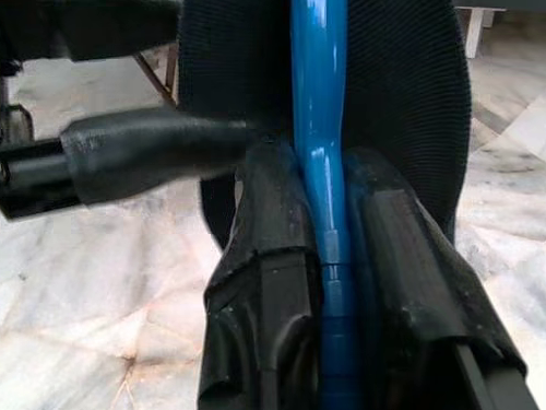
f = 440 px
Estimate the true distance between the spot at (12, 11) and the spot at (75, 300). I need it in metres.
Around 1.05 metres
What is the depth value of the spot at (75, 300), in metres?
Around 1.09 metres
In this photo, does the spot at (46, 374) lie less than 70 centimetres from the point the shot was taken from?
No
